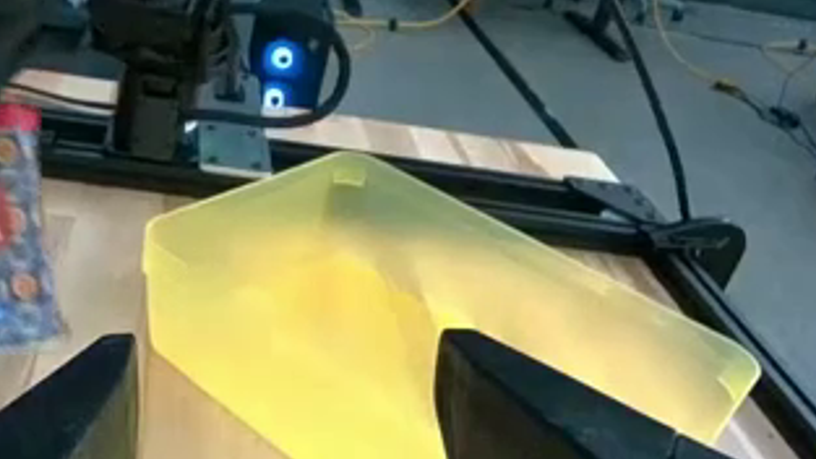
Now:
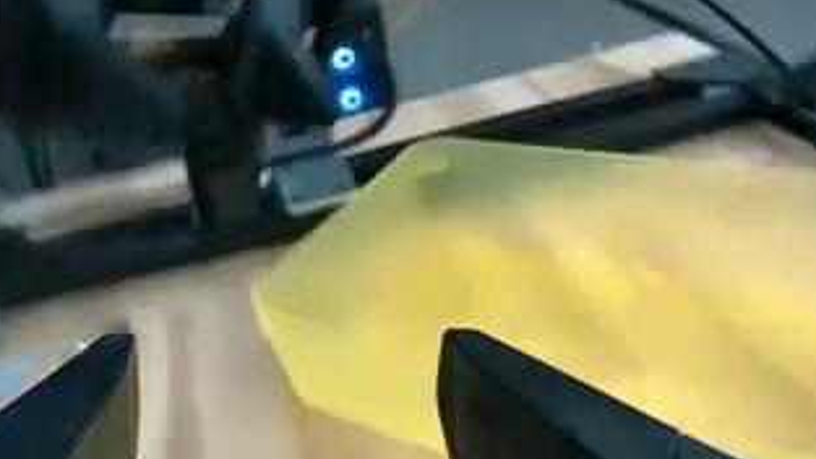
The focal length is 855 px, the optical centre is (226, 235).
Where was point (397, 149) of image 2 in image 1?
[321, 151]
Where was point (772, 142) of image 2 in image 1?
[639, 278]
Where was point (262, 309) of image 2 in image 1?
[149, 247]
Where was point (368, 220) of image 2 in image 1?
[273, 204]
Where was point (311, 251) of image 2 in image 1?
[208, 212]
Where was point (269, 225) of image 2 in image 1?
[178, 172]
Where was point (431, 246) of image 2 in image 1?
[318, 251]
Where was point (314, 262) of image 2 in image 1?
[208, 222]
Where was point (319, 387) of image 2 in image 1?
[171, 338]
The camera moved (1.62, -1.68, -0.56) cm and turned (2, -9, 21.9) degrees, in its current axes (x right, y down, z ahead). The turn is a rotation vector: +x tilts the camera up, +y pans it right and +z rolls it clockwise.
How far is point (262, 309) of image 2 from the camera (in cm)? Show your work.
In image 1: (149, 247)
Lens distortion: small
Without the rotation = (149, 247) rotated by (-2, 9, -21.9) degrees = (296, 279)
Disparity in x = 296 − 262 = 34 px
Pixels from centre = 296 − 226 = 70 px
Depth = (focal length × move right − pixels from centre × move ahead) ÷ disparity = (855 × 1.62 − 70 × (-0.56)) ÷ 34 = (1385.1 − (-39.2)) ÷ 34 = 1424.3 ÷ 34 = 41.9 cm
